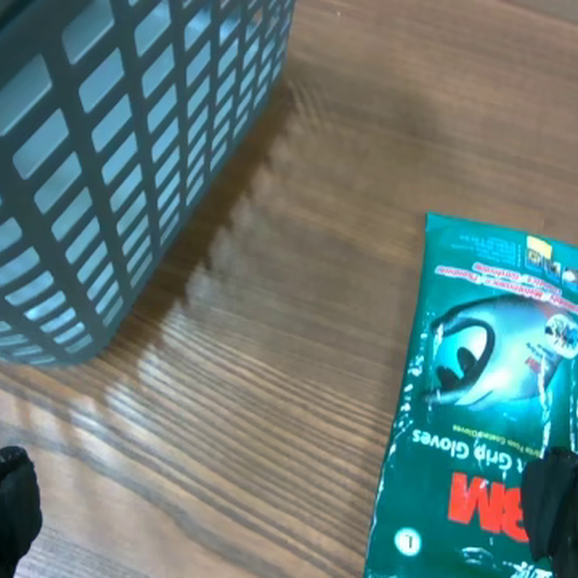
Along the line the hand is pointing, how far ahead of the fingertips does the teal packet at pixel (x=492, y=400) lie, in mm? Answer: around 215 millimetres
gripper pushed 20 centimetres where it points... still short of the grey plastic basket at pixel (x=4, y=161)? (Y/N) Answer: N
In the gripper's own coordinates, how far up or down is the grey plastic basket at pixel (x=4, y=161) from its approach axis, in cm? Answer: up 3.6 centimetres
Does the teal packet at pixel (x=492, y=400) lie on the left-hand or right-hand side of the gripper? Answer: right
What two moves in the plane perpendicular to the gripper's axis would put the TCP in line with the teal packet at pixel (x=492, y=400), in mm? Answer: right 139 millimetres, then down 152 millimetres
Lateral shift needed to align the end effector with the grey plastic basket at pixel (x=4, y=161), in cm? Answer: left 9.1 centimetres
